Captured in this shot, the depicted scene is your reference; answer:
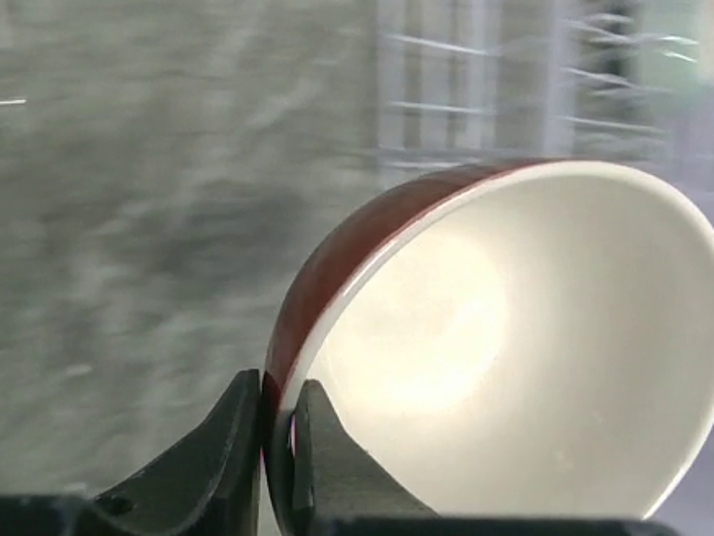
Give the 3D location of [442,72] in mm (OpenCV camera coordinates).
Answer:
(49, -111, 380)

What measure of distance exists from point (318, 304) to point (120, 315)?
6.07 inches

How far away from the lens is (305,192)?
0.31 meters

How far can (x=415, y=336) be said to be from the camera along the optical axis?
0.627ft

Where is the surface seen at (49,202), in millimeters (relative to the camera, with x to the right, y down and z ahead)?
(-110, -23, 223)

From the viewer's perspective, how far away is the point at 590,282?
17.8cm

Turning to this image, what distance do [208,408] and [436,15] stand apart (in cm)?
24.8

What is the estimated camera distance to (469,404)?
0.647 feet

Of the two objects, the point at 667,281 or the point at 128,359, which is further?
the point at 128,359

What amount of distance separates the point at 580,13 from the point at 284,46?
0.954 ft

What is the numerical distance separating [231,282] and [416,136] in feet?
0.48

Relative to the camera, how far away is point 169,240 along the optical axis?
260mm

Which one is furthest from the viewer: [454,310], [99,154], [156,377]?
[156,377]

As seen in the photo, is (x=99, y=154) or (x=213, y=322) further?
(x=213, y=322)

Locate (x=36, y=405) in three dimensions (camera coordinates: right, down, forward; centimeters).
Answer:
(-11.9, 5.1, 22.6)

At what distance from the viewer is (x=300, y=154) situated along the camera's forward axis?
1.010 feet

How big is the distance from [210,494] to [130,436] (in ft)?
0.65

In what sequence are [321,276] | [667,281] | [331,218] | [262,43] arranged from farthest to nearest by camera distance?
[331,218]
[262,43]
[667,281]
[321,276]

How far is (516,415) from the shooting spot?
19.4 centimetres

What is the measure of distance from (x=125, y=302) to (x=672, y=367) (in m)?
0.19

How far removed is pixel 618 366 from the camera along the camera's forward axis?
0.18 meters

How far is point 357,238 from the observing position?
13.0 cm

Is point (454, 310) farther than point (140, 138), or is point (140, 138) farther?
point (140, 138)
